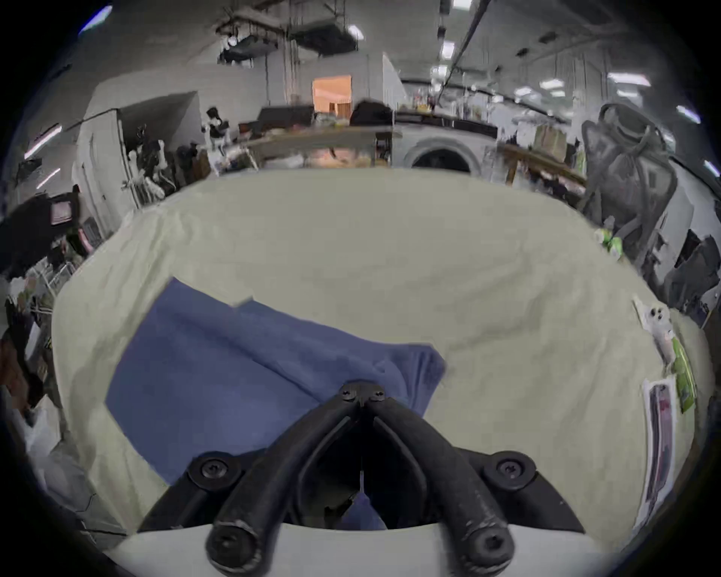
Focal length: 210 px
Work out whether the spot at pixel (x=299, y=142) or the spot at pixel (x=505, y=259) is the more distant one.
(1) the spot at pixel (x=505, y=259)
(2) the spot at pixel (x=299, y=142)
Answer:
2
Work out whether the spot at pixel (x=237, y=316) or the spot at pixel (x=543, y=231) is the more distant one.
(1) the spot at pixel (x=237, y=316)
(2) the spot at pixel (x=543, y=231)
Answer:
2
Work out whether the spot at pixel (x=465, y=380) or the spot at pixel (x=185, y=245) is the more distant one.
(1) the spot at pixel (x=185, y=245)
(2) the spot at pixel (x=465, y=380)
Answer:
1
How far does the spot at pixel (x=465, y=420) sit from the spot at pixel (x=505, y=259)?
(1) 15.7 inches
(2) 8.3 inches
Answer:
2
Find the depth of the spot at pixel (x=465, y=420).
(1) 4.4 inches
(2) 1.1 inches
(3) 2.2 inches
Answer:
1
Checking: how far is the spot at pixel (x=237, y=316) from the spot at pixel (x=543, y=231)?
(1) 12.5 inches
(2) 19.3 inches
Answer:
2
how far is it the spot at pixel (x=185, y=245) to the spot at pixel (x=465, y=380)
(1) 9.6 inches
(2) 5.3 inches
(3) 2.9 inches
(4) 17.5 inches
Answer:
4
